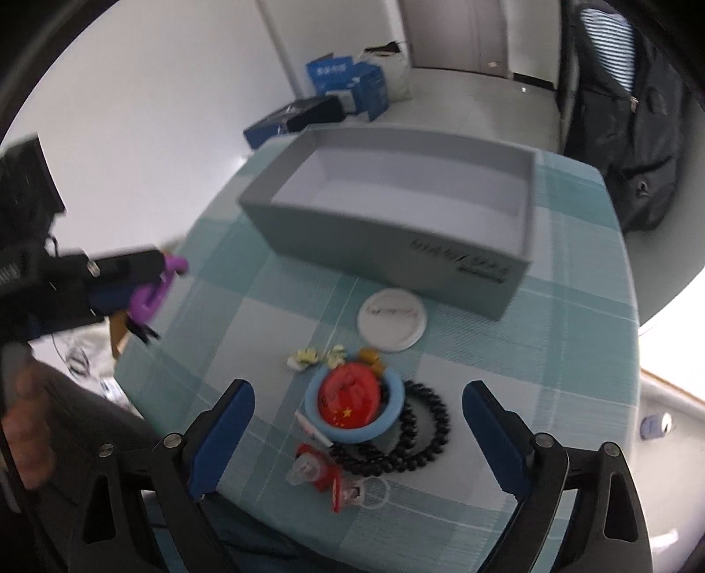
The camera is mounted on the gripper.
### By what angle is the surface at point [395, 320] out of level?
approx. 3°

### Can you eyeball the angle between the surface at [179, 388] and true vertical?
approx. 90°

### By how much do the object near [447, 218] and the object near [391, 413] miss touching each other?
approx. 5.0 centimeters

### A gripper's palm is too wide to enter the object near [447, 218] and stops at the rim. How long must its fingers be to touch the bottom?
approx. 5.9 centimeters

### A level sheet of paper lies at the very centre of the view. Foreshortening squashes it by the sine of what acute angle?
approx. 56°

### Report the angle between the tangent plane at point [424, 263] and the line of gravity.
approx. 1°

